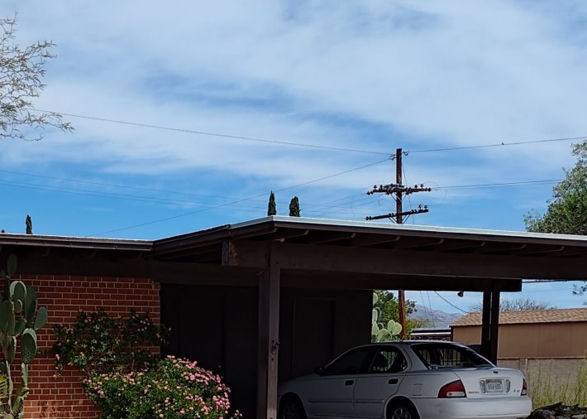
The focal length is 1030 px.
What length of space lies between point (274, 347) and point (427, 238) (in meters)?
2.30

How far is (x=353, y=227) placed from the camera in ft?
39.2

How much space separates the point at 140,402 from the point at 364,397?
15.7ft

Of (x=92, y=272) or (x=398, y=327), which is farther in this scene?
(x=398, y=327)

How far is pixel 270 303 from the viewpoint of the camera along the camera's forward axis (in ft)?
41.1

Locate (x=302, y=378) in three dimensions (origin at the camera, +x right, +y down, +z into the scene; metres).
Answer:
(0.14, 2.71, 16.58)

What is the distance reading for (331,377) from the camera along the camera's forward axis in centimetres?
1597

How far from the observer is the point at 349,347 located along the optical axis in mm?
20158

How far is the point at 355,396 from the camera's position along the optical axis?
1538 cm

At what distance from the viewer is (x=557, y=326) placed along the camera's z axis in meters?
42.2

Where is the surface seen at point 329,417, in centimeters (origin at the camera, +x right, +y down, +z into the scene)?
(56, 322, 1594)

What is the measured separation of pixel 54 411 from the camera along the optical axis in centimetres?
1362

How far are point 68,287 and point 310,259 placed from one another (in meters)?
3.35

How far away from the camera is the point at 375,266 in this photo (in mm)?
13452

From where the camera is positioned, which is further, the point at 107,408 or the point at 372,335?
the point at 372,335

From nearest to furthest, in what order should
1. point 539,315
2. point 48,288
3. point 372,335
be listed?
point 48,288 → point 372,335 → point 539,315

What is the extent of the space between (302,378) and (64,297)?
177 inches

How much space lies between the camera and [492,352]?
19.2 meters

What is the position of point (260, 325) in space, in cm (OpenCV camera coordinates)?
(-41, 142, 1275)

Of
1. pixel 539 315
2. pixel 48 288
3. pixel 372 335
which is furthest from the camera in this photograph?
pixel 539 315

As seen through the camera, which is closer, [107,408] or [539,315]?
[107,408]

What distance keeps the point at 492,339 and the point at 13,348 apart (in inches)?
376

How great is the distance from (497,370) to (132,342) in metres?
5.12
